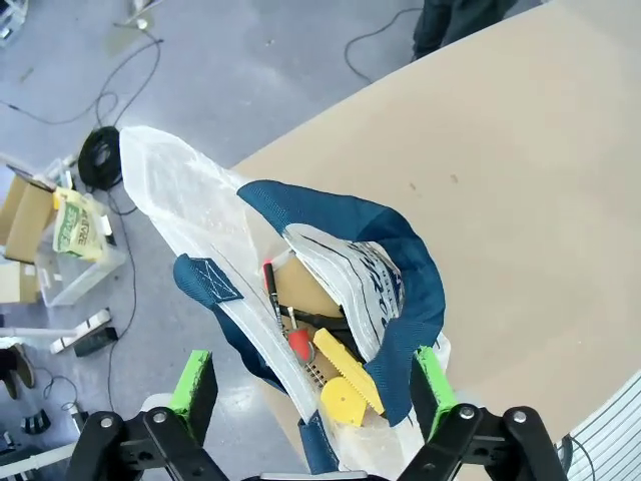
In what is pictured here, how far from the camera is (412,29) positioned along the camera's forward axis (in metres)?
1.409

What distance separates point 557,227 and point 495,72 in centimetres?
25.6

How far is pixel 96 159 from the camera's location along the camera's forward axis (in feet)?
5.138

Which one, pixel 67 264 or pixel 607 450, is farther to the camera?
pixel 67 264

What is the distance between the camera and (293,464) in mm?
1270

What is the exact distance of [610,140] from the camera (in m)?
0.425

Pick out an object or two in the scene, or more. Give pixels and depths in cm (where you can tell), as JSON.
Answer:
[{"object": "brown box", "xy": [303, 292], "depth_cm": 46.9}, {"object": "blue handles", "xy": [417, 271]}]

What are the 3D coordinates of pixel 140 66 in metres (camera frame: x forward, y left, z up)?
(1.603, 1.025, 1.060)

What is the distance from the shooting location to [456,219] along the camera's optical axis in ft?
1.512

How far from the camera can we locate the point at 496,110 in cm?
46.4

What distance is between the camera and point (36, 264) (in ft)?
4.617

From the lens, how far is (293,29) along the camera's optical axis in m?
1.490

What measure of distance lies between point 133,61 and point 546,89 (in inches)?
80.03

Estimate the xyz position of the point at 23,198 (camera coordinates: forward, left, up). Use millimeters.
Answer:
(1225, 1398, 281)

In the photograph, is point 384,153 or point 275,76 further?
point 275,76

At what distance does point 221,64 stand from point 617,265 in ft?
5.696

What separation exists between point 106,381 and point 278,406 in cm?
144.6

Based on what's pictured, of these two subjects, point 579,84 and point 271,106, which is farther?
point 271,106
